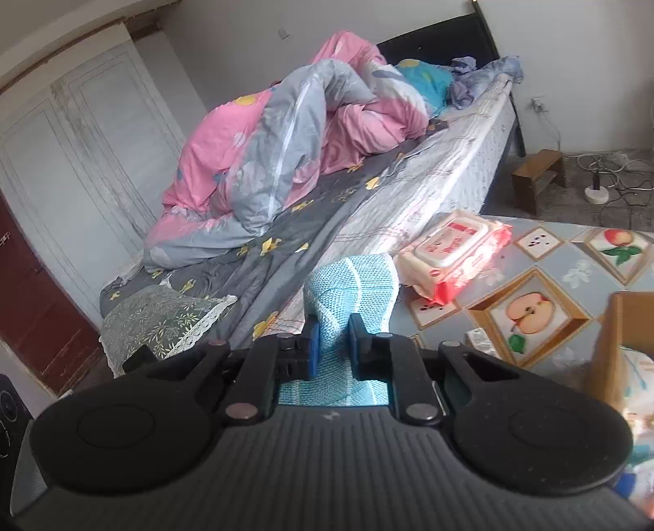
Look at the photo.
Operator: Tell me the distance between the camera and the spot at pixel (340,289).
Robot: 133 millimeters.
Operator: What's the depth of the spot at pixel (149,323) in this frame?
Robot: 619 millimeters or so.
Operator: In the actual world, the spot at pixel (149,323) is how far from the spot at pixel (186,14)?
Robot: About 3458 millimeters apart.
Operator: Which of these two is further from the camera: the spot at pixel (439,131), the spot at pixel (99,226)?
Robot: I think the spot at pixel (99,226).
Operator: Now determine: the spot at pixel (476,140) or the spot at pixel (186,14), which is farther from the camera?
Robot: The spot at pixel (186,14), I'd say.
